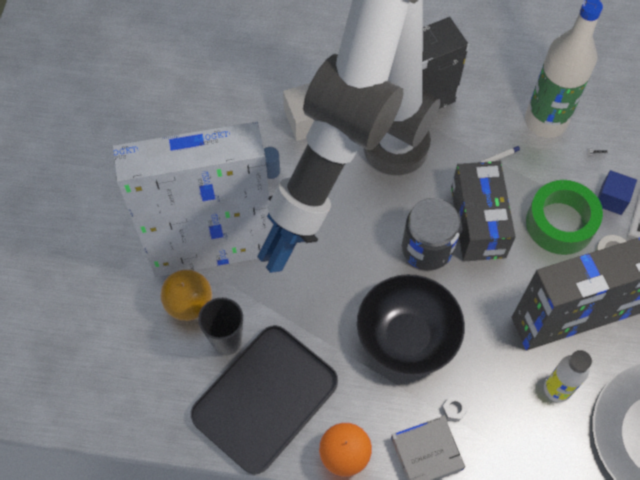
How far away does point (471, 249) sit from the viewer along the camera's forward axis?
4.795ft

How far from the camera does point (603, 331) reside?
4.766 ft

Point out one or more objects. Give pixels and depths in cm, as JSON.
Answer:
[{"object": "cylinder", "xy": [272, 162], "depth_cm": 152.0}, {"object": "tray", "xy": [264, 399], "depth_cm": 140.1}]

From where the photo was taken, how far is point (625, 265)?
1295 millimetres

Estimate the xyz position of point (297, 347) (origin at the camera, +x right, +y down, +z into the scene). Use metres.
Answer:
(-0.035, 0.166, 1.437)

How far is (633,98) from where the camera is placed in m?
1.641

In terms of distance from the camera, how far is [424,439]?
135.2 cm

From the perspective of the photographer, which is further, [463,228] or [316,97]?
[463,228]

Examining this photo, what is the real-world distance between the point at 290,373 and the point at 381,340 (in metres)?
0.150

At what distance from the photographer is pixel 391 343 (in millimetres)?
1439

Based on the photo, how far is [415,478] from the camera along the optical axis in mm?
1328

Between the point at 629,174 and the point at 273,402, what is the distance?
715mm

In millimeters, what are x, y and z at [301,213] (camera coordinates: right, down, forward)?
(-24, -34, 1194)

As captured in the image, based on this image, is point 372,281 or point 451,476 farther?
point 372,281

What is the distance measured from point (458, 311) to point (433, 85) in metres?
0.390

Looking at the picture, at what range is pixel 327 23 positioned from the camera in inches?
67.36

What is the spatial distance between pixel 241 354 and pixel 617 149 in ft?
2.407
